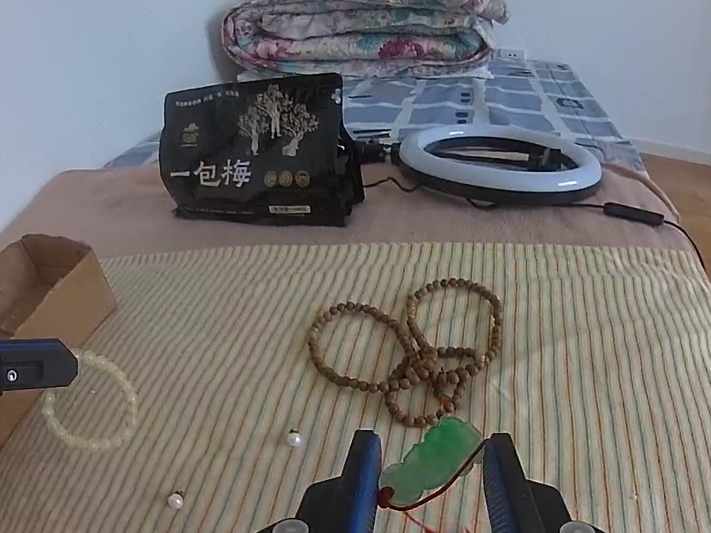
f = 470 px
Operator: Depth reading at the carved green jade-like pendant at [434, 459]?
A: 0.08 meters B: 0.18 meters C: 0.12 meters D: 0.27 meters
Robot: C: 0.12 meters
Operator: how far the carved green jade-like pendant at [434, 459] from the folded floral quilt at [366, 17]
A: 0.84 meters B: 1.19 meters
Robot: B: 1.19 meters
